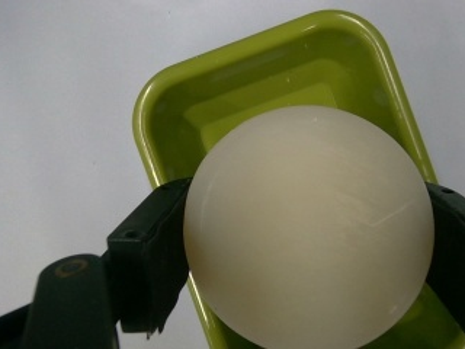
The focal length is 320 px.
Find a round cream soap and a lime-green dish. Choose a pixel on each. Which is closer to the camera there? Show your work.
Round cream soap: pixel (310, 214), depth ≈ 7.2 cm
Lime-green dish: pixel (316, 61), depth ≈ 12.5 cm
Depths: 7.2 < 12.5
Closer: round cream soap
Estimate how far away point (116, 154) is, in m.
0.147
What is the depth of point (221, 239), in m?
0.075
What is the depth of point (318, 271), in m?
0.071
